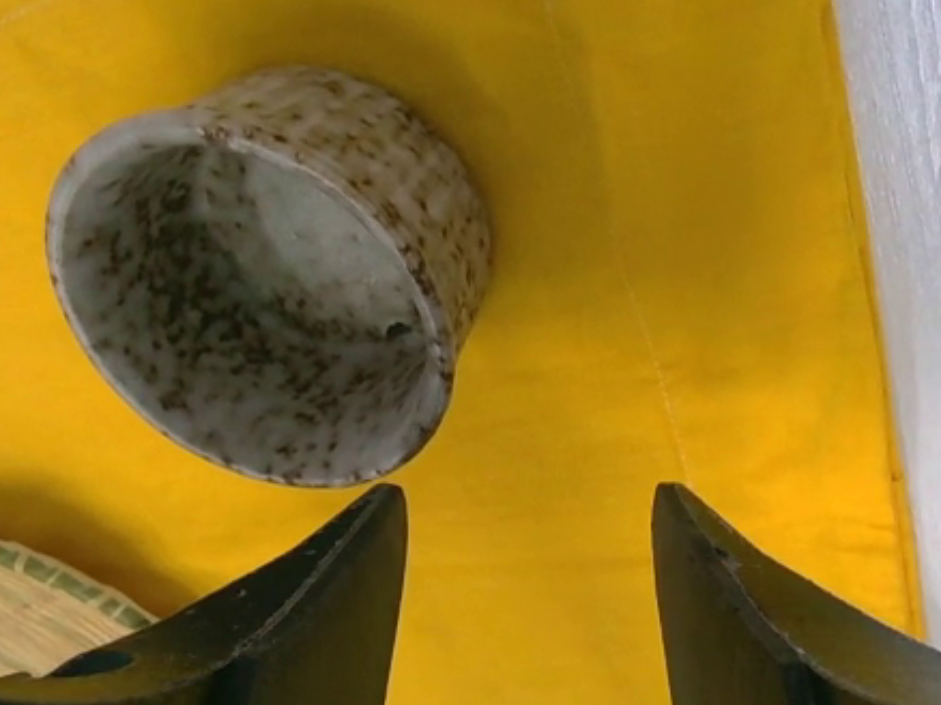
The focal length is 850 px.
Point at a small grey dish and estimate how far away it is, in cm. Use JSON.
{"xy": [269, 248], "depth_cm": 17.0}
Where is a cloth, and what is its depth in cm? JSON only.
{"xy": [613, 31], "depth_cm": 13.6}
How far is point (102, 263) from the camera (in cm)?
14.8
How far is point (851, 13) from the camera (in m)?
0.13
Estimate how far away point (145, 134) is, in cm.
12.1
